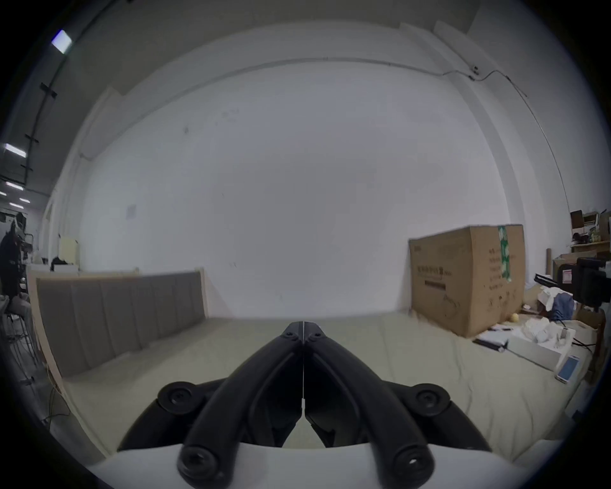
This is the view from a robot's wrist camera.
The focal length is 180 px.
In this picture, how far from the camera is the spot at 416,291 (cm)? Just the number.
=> 105.4
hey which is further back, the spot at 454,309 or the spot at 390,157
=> spot at 390,157
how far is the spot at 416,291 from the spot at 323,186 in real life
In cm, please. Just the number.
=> 96.9
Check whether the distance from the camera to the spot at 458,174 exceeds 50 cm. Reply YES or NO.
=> YES
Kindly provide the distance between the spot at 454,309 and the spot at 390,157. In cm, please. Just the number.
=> 114.1
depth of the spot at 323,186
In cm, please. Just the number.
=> 122.4
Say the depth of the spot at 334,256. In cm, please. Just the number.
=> 118.0
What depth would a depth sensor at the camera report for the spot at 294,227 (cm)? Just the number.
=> 121.7
